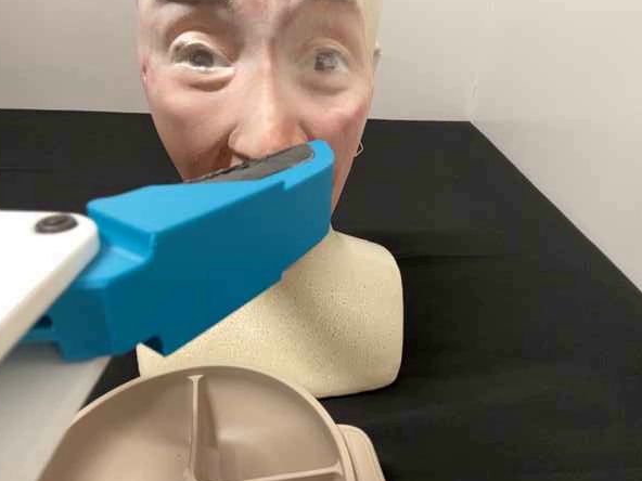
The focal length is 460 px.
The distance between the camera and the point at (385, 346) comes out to 36.7 centimetres.
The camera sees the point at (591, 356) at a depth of 39.5 centimetres.
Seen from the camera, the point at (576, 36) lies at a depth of 59.5 centimetres.
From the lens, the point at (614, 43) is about 52.1 centimetres away.
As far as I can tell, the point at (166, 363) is 35.3 centimetres from the camera.
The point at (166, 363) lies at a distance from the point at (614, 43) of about 57.3 centimetres.
